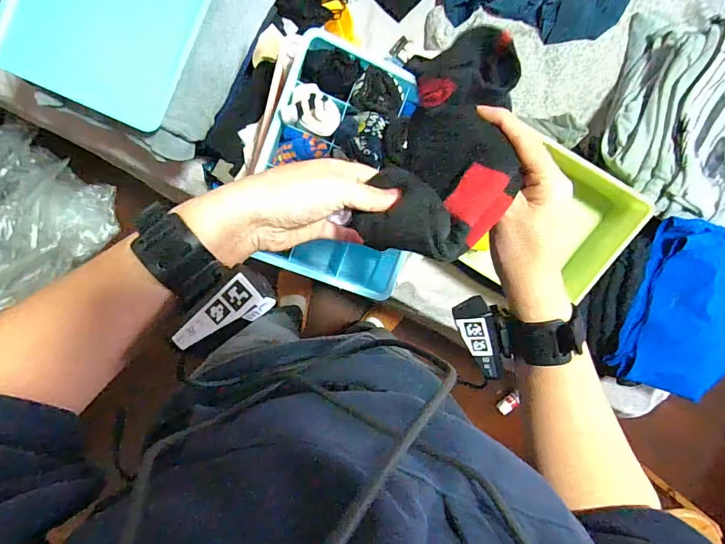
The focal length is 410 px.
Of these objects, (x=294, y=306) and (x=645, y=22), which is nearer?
(x=645, y=22)

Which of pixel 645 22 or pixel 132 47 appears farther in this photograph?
pixel 645 22

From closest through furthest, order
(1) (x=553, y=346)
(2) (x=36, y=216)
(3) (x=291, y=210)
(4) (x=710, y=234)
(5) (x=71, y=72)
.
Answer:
(3) (x=291, y=210), (1) (x=553, y=346), (5) (x=71, y=72), (4) (x=710, y=234), (2) (x=36, y=216)

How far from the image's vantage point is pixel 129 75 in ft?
1.864

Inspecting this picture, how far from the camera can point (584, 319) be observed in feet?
2.653

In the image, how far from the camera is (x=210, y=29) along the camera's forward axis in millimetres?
569

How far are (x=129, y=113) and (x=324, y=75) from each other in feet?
0.908

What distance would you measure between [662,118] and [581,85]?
16.1 centimetres

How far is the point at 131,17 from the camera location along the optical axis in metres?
0.560

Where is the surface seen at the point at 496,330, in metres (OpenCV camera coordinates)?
(0.110, 0.048, 0.340)

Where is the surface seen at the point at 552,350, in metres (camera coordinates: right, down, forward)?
(0.145, 0.060, 0.316)

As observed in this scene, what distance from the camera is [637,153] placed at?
0.668 m

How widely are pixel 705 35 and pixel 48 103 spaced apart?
3.144 ft

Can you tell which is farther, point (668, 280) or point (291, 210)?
point (668, 280)

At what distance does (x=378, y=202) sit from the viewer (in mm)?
312

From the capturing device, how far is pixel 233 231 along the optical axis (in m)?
0.275

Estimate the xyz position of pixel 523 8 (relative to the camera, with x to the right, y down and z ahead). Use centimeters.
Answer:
(28.9, -47.4, 74.4)

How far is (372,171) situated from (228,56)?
1.274 ft

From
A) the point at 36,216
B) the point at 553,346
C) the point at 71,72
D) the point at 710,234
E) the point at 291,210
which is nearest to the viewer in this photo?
the point at 291,210

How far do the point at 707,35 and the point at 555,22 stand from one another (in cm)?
23.4

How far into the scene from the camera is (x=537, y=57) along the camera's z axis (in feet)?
2.527

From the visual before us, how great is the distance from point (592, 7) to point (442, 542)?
87.3 cm

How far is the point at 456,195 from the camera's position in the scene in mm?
298
